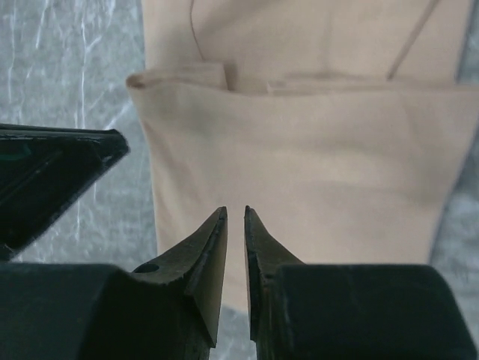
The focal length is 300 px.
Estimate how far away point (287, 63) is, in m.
0.21
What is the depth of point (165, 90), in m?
0.26
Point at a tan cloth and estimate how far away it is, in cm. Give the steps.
Pixel: (270, 110)
Edge pixels: (150, 154), (464, 154)
Size in the image = 464 - 150 = 314 px
Actual size: about 25.6 cm
Depth = focal length * actual size / size in the image = 300 * 25.6 / 314 = 24.5 cm
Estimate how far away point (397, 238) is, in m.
0.21
